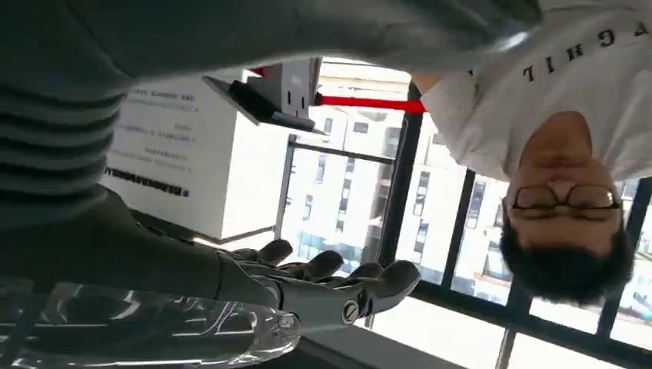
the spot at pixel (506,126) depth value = 27.4 inches.
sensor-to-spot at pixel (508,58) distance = 27.0 inches.
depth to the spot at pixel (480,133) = 28.1 inches.
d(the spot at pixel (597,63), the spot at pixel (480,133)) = 9.4 inches.
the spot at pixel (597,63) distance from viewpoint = 24.9 inches.
